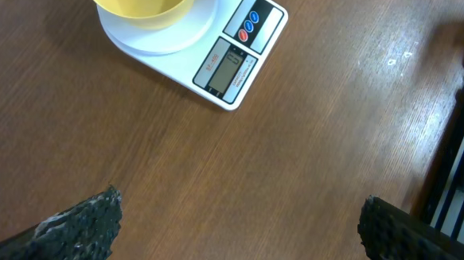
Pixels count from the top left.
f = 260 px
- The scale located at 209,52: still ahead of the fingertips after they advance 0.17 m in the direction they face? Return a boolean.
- True
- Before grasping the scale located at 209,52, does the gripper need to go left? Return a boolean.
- True
